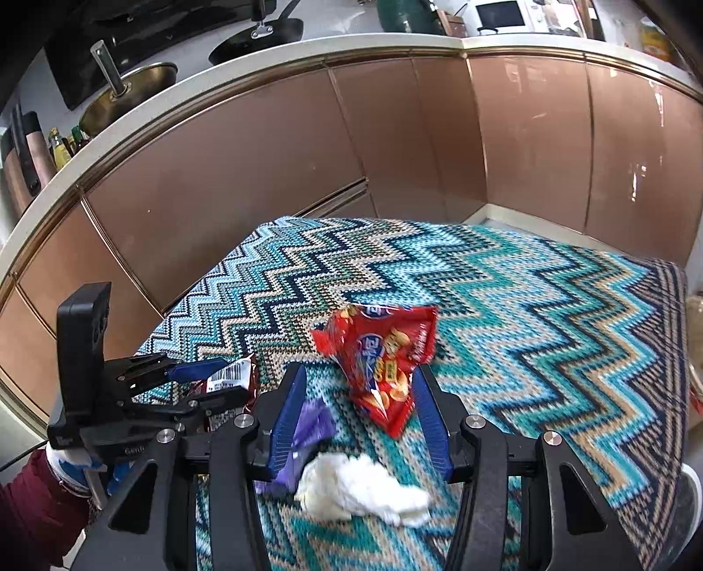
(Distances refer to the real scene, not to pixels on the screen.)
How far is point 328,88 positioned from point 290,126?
13.4cm

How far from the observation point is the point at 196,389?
217 millimetres

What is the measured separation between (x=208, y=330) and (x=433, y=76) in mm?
891

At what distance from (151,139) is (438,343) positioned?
1.789ft

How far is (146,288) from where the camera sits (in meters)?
0.422

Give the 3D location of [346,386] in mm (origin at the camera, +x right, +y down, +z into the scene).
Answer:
(-8, 62, 187)

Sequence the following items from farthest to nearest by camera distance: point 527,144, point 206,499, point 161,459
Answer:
point 527,144 → point 206,499 → point 161,459

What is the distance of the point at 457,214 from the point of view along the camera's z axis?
3.068ft

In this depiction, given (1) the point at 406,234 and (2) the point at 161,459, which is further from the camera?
(1) the point at 406,234

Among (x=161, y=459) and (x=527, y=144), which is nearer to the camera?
(x=161, y=459)

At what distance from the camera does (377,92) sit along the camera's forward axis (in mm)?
540

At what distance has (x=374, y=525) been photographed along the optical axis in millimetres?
111

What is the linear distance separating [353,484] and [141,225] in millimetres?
529

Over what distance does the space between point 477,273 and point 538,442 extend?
18.0 cm

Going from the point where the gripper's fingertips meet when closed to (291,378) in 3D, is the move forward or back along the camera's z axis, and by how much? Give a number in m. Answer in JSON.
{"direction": "back", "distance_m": 0.025}

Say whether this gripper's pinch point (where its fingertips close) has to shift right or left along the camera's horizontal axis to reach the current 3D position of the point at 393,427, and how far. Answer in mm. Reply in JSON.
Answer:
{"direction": "right", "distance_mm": 20}

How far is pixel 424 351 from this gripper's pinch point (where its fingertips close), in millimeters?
52

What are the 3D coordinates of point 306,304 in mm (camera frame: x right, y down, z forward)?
(-51, 5, 265)

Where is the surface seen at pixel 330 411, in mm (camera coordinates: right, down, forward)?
(-19, 78, 175)

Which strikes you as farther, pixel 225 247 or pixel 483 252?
pixel 225 247

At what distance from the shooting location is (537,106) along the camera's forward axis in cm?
57.4

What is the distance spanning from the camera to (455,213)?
927 mm

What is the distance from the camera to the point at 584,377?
12.7 cm

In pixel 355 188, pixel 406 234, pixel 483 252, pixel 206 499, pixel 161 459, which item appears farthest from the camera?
pixel 355 188

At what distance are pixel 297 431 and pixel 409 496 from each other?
7.4 cm

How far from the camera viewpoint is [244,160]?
448 millimetres

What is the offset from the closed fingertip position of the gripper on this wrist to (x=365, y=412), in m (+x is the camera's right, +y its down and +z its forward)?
(0.003, 0.033, 0.027)
